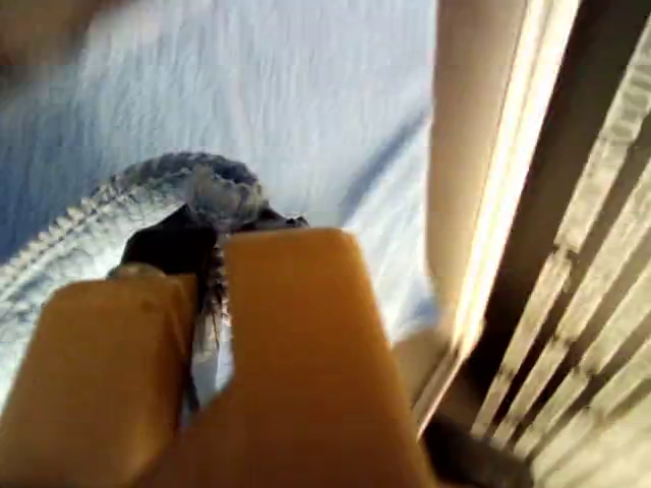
Prompt: Report the depth value at pixel (x=468, y=460). Tell me briefly.
Response: Looks like 1.088 m.

Prompt: Report the depth value at pixel (x=517, y=469). Tell me briefly.
Response: Looks like 1.110 m.

Prompt: Report the depth value at pixel (x=494, y=451). Tell me briefly.
Response: Looks like 1.114 m.

Prompt: how far apart pixel (x=468, y=460) and pixel (x=494, y=451)
Tell me briefly.
Response: 0.070 m

